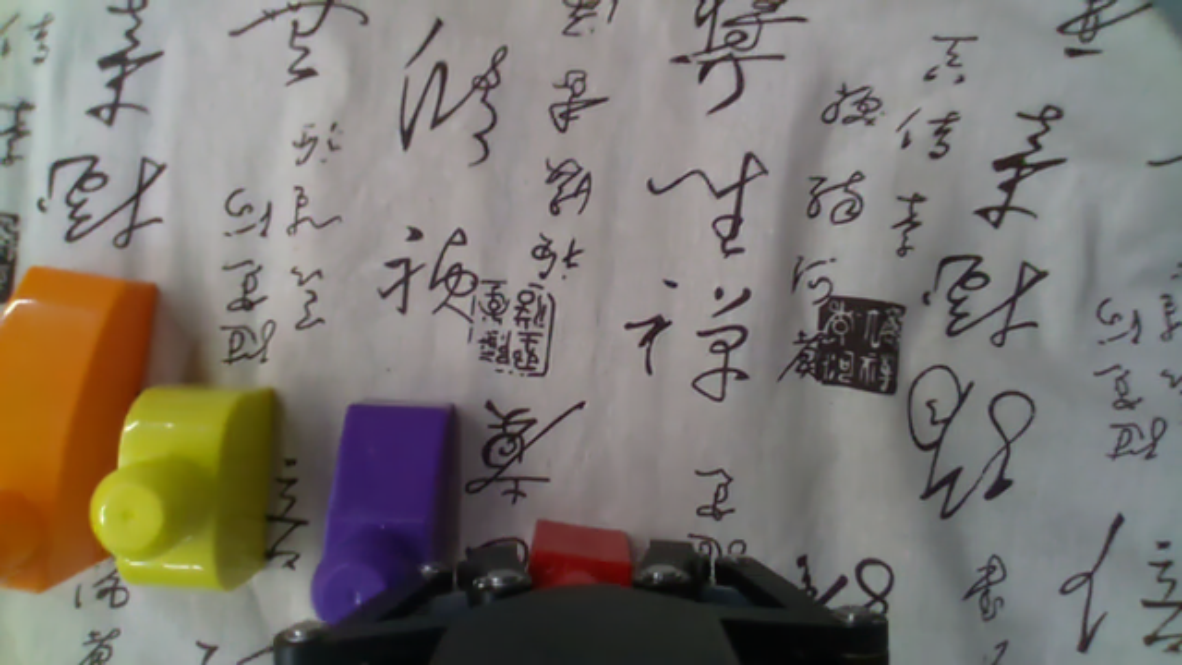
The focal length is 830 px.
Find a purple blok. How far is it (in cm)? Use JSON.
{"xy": [388, 534], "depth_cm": 24.1}
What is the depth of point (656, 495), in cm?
28.1
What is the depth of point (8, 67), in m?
0.277
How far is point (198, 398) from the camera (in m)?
0.255
